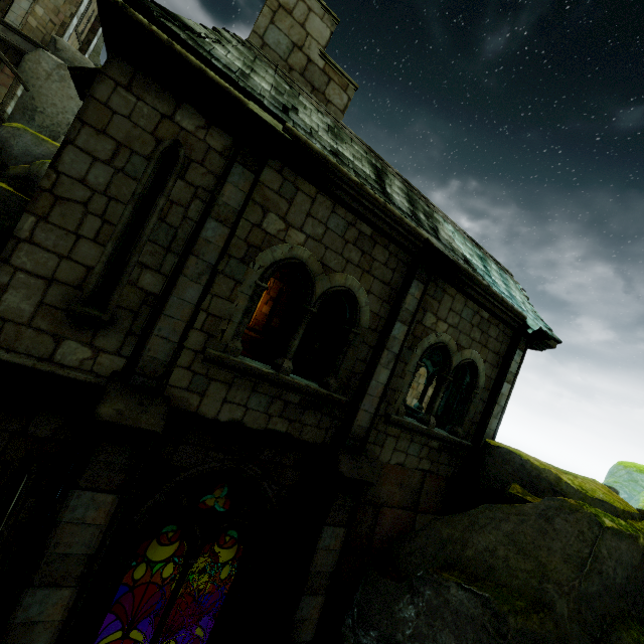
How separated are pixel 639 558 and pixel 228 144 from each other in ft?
27.6

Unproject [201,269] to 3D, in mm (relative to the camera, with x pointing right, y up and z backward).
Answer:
(-1708, 750, -4574)

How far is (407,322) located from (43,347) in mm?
5576

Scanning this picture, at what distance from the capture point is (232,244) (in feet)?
15.4

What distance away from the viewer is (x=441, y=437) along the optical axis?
7066 mm

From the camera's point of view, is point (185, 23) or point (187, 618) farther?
point (187, 618)

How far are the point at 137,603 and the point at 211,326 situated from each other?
7.26 m

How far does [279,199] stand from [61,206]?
273 cm

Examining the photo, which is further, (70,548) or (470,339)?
(470,339)

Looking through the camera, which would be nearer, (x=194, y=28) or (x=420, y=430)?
(x=194, y=28)

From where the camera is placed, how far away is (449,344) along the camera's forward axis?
7.11 meters

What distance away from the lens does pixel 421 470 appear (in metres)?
7.21

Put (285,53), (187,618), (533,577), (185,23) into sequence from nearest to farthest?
(185,23) < (533,577) < (285,53) < (187,618)

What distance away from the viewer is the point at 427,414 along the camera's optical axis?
7230 millimetres

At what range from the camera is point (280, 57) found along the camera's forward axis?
6.19 m

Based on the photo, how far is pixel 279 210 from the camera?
195 inches

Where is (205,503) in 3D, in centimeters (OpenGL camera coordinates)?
(-430, -672, -1191)

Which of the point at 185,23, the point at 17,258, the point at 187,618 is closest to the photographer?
the point at 17,258

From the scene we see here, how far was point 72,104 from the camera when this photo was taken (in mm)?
20219

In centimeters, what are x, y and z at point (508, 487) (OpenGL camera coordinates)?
(386, -342, -666)

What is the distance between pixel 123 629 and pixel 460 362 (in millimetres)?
9068

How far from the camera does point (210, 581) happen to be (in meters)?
8.68

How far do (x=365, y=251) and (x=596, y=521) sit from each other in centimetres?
547
